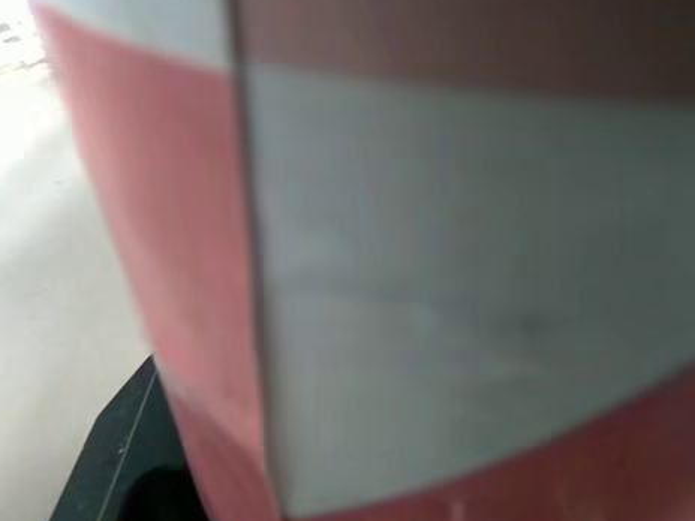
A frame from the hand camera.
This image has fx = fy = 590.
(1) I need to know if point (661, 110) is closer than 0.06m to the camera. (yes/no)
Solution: no
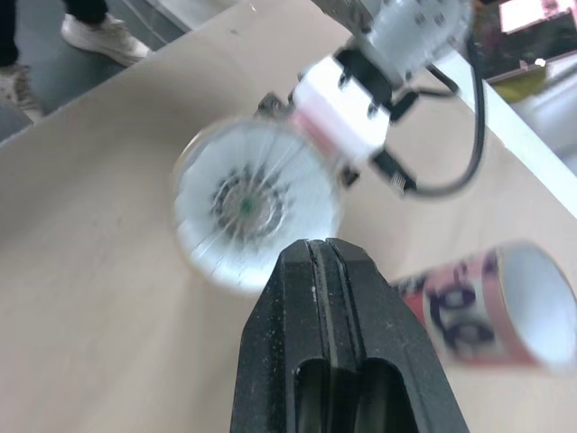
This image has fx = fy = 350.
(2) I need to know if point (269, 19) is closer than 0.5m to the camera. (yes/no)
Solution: yes
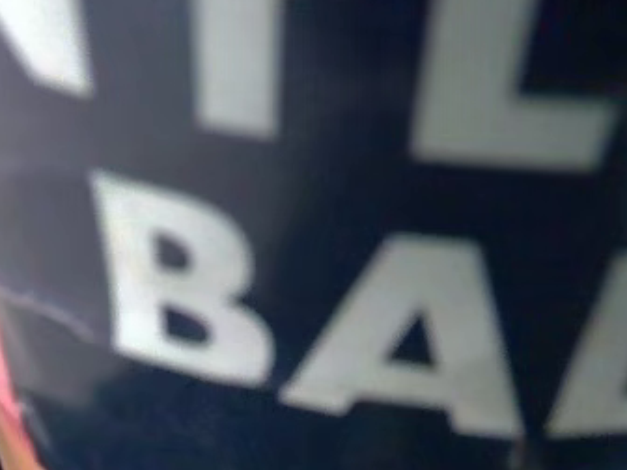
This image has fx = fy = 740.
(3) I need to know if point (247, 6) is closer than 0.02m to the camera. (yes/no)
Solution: no
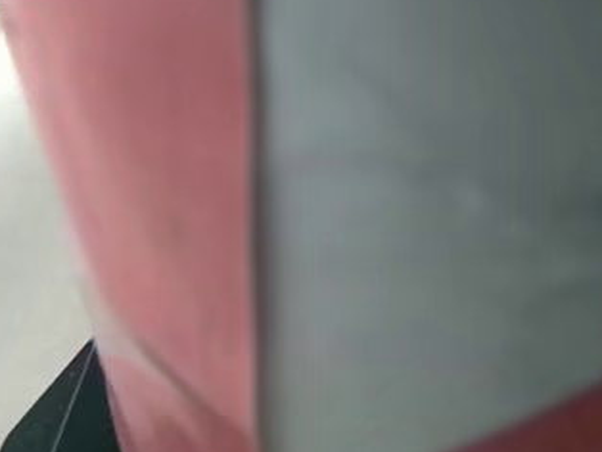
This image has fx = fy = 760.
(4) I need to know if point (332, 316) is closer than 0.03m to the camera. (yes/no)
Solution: no
